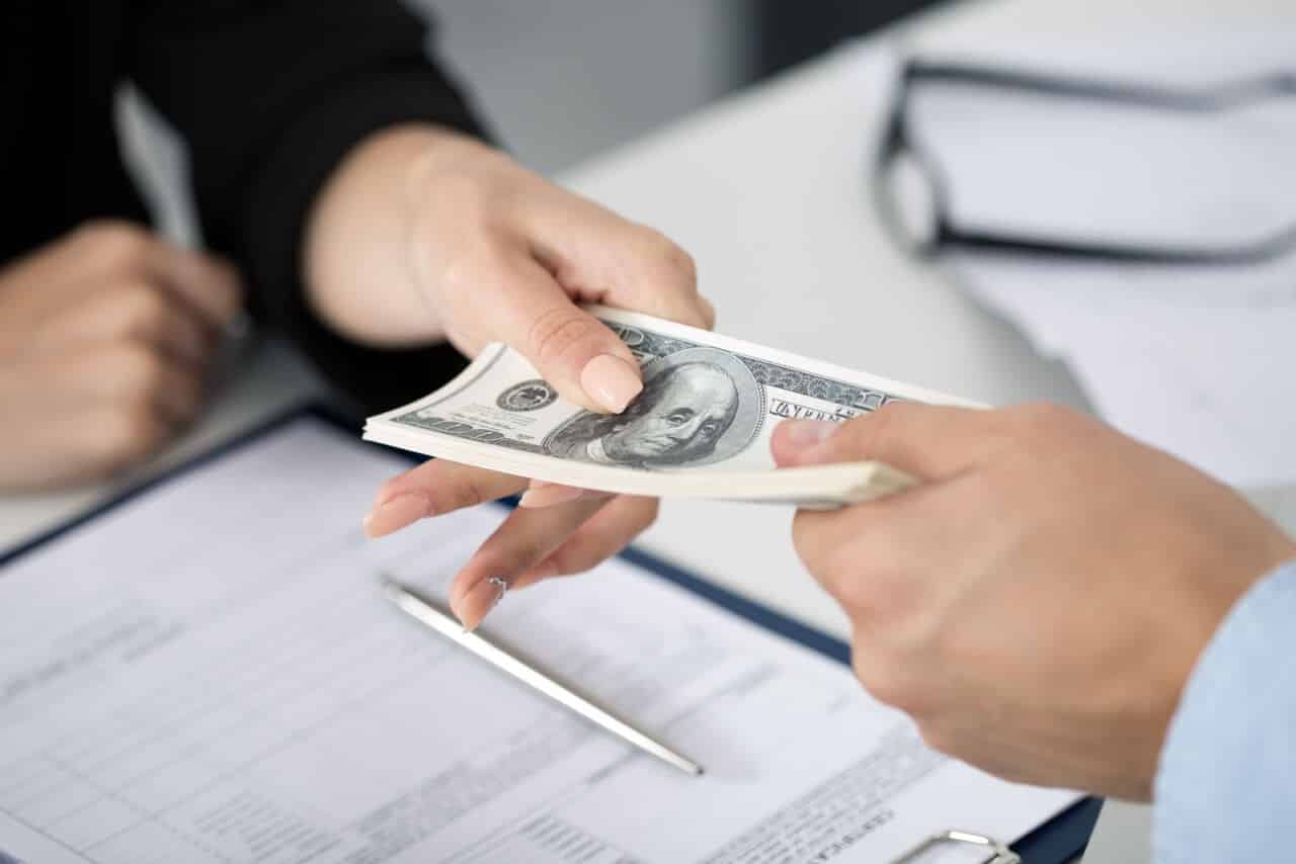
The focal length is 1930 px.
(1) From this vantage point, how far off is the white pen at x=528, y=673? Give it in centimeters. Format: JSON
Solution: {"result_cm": 48.0}
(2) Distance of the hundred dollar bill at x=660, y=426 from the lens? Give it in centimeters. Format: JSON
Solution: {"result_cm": 46.1}
